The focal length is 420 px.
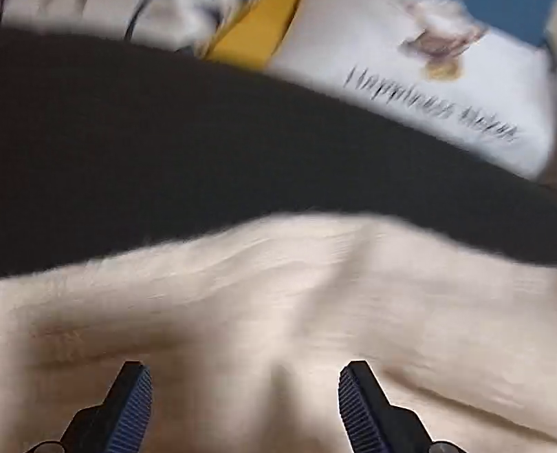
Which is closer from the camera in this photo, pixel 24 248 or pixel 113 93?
pixel 24 248

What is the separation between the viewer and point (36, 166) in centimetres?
22.3

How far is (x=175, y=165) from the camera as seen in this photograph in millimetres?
236

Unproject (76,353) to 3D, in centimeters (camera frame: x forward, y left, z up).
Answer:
(15.6, 8.4, -5.2)

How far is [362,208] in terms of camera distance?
0.235 m

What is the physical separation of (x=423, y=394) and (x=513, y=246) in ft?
0.426

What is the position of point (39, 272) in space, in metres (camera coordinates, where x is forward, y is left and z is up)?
(0.177, 0.113, -0.020)

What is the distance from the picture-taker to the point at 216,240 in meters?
0.202

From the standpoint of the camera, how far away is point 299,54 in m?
0.636

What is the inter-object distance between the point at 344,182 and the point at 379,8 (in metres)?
0.539

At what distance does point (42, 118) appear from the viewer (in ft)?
0.832

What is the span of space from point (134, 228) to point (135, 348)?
0.215 feet

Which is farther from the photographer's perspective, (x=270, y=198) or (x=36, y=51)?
(x=36, y=51)

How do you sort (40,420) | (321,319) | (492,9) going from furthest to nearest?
1. (492,9)
2. (321,319)
3. (40,420)

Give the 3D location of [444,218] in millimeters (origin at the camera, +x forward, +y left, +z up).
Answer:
(243, -100, 6)

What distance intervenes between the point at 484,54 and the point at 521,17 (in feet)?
0.702

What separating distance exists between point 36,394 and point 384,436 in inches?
5.38

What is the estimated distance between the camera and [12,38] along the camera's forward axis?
0.339 metres

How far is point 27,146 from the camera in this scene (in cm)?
23.4

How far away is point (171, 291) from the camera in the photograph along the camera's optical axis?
181mm

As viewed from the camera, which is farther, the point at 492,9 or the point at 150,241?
the point at 492,9

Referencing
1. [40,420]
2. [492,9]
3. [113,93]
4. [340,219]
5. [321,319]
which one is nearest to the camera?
[40,420]

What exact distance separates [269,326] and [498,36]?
73.5 centimetres
